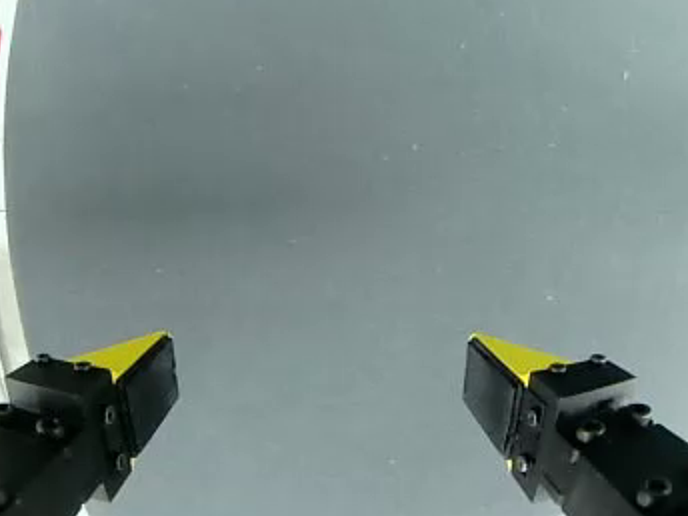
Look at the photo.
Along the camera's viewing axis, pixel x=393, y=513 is 375 mm out.
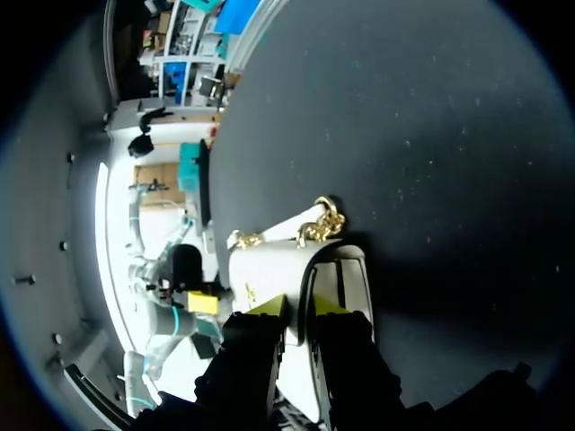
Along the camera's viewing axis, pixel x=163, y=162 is 2565 mm out.
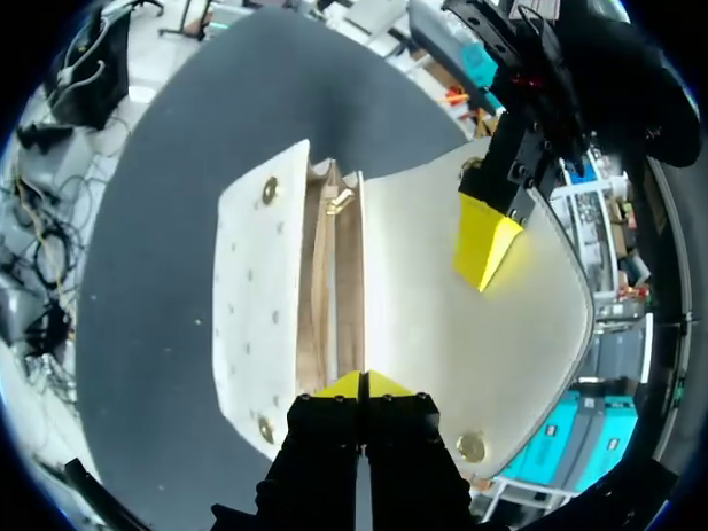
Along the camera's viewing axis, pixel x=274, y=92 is 266 mm out.
